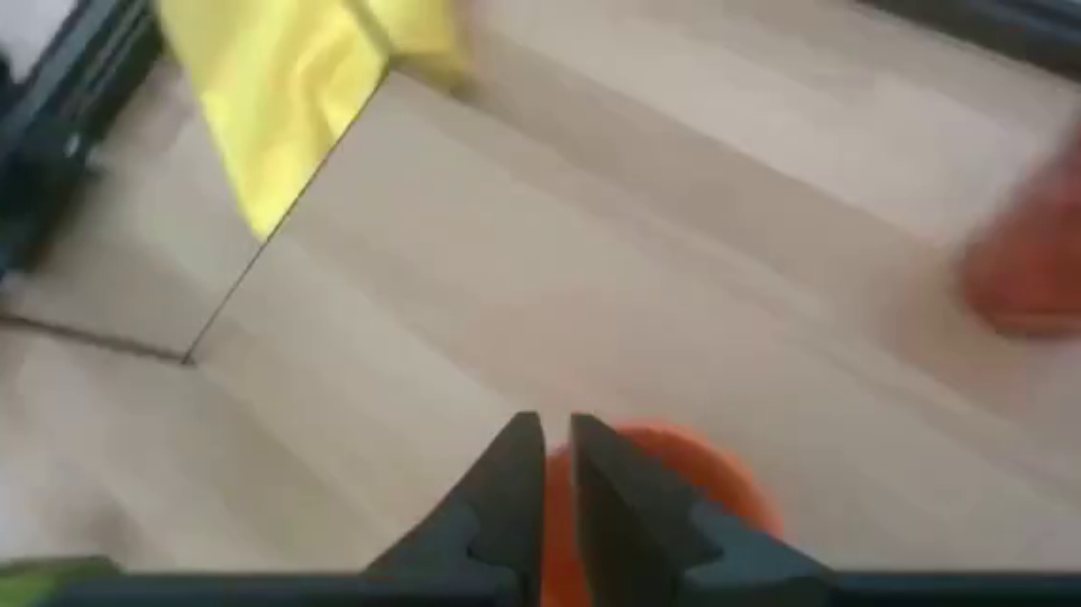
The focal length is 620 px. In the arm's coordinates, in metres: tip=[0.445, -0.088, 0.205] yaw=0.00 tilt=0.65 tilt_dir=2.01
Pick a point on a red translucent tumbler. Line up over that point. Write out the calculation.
Red translucent tumbler: pixel (1042, 266)
Going straight down, the gripper lands at: (660, 466)
Error right in the image ≈ 0.146 m
Error up in the image ≈ 0.071 m
Image right, in the arm's axes = (cos(yaw), sin(yaw)) = (cos(0.00), sin(0.00)) = (1.000, 0.000)
Image up, in the arm's axes = (-sin(yaw), cos(yaw)) = (0.000, 1.000)
Move = error right × image right + error up × image up = 0.146 × (1.000, 0.000) + 0.071 × (0.000, 1.000) = (0.146, 0.071) m
Target = tip + move = (0.445, -0.088) + (0.146, 0.071) = (0.591, -0.017) m
Distance to move = √(0.146² + 0.071²) = 0.162 m
Already lined up (within 0.02 m)? 0.162 ≥ 0.02, so no
